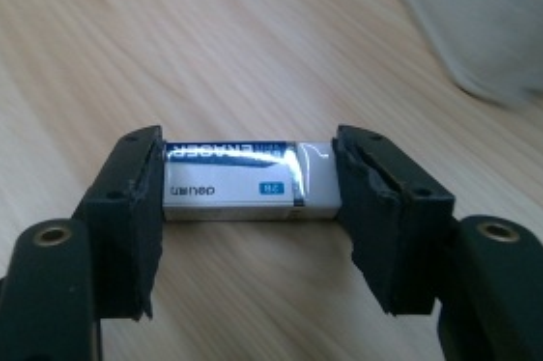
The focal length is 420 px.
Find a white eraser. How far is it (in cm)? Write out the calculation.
Position in the image: (234, 182)
Endpoints: (250, 141), (251, 218)
Apparent size = sqrt((251 - 250)^2 + (218 - 141)^2) = 77 px
Physical size ≈ 1.7 cm
Depth = focal length * physical size / apparent size = 420 * 1.7 / 77 = 9.3 cm
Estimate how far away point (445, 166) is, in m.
0.116
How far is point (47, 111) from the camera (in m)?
0.124
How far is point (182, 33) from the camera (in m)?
0.139
